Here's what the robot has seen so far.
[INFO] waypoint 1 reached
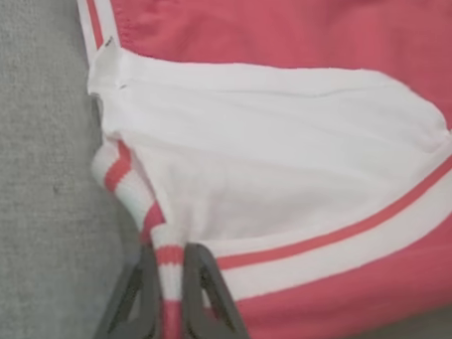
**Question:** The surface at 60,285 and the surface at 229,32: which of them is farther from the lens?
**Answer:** The surface at 229,32.

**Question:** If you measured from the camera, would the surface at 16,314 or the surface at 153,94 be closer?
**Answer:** The surface at 16,314.

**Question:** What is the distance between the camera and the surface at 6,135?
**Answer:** 6 inches.

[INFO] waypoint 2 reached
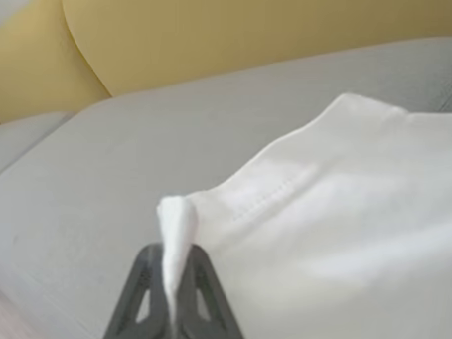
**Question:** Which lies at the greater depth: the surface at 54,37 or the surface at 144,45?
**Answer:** The surface at 54,37.

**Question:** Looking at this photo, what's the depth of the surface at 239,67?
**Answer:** 39 inches.

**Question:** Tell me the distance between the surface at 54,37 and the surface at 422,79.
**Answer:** 46 inches.

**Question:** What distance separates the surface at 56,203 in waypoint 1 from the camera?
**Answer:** 5 inches.

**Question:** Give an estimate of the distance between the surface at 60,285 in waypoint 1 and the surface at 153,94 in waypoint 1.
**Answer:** 3 inches.

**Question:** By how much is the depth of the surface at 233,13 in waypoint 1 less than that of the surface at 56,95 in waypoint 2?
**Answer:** 55 inches.

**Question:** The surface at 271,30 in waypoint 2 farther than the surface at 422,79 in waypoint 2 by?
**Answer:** 13 inches.

